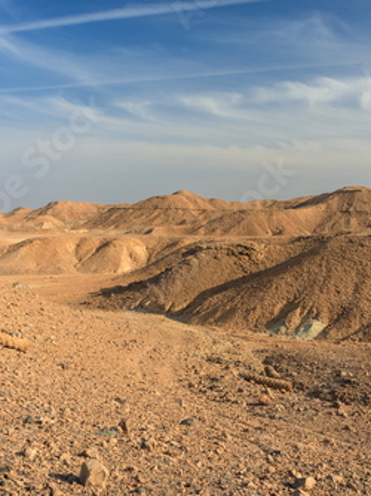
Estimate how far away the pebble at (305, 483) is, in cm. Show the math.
Edge pixels: (292, 485), (315, 482)
True span ≈ 25.9 cm
Apparent span = √((315 − 292)² + (485 − 482)²) = 23 px
Focal length ≈ 510 px
Distance = focal length × true span / apparent span = 510 × 25.9 / 23 = 574.3 cm
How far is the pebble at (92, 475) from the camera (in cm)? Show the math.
Edge pixels: (94, 459), (94, 487)
True span ≈ 27.8 cm
Apparent span = 487 − 459 = 28 px
Distance = focal length × true span / apparent span = 510 × 27.8 / 28 = 506.4 cm
